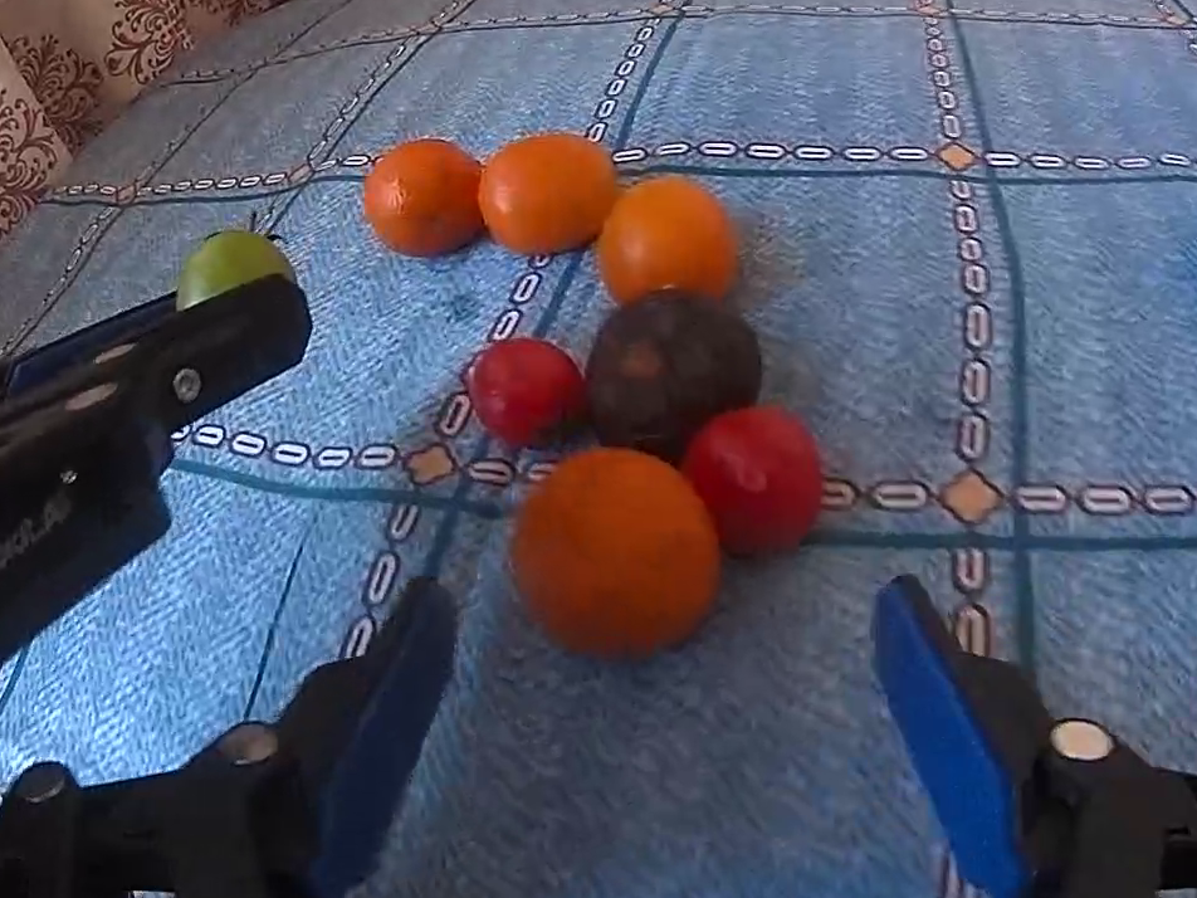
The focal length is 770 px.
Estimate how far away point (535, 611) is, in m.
0.136
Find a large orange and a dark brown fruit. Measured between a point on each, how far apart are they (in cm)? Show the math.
Large orange: at (614, 552), depth ≈ 12.8 cm
Dark brown fruit: at (674, 370), depth ≈ 16.2 cm
Offset across the image ≈ 3.3 cm
Depth offset = 16.2 - 12.8 = 3.4 cm
Distance = √(offset across the image² + depth offset²) = √(3.3² + 3.4²) = 4.7 cm
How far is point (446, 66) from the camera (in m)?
0.322
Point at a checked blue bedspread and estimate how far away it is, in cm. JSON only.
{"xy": [919, 74], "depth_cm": 26.3}
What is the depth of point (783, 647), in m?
0.141
